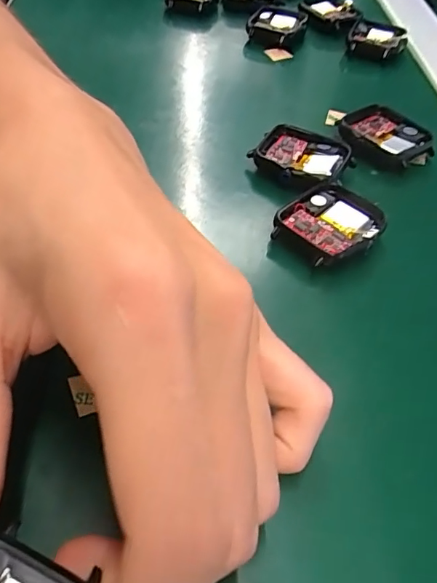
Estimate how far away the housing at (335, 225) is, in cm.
20.9
